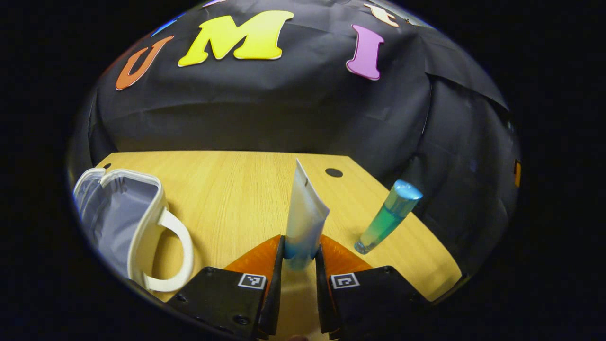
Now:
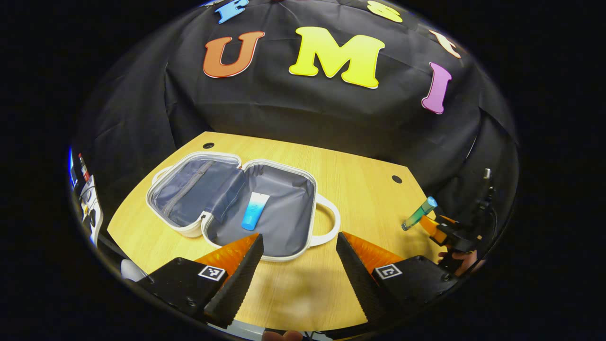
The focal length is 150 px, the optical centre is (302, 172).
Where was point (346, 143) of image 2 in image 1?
[251, 137]
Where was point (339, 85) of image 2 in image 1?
[232, 64]
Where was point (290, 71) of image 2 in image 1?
[179, 63]
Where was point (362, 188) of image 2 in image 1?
[272, 195]
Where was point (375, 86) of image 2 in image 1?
[277, 55]
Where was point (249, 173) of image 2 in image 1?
[111, 189]
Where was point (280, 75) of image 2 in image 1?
[170, 71]
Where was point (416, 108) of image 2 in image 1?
[341, 74]
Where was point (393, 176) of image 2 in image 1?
[327, 169]
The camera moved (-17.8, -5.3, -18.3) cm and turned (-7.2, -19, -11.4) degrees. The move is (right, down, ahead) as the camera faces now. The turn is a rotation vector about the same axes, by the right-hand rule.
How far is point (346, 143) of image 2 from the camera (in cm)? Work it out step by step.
Same point in image 1: (251, 137)
Lens distortion: too large to triangulate
Estimated depth: about 63.8 cm
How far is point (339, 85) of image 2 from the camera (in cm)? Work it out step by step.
Same point in image 1: (232, 64)
Lens distortion: too large to triangulate
Estimated depth: about 46.3 cm
